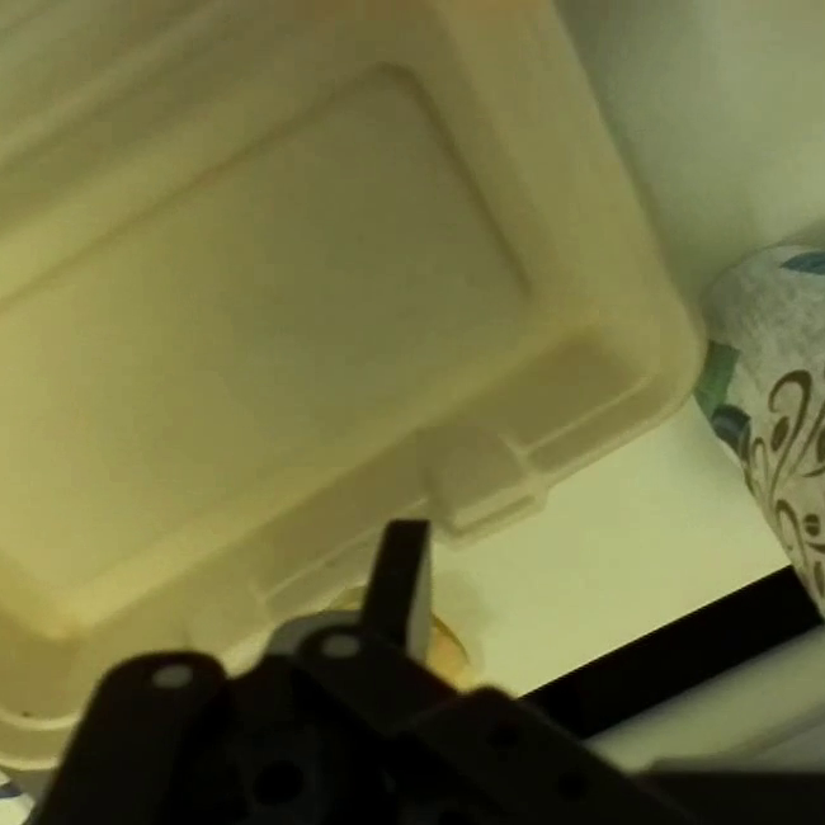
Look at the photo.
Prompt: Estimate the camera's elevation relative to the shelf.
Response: ~9.2 inches.

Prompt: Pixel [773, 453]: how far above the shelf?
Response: ~2.7 inches.

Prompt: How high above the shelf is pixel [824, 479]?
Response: ~3.5 inches.

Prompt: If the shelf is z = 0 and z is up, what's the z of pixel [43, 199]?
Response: ~0.0 inches.

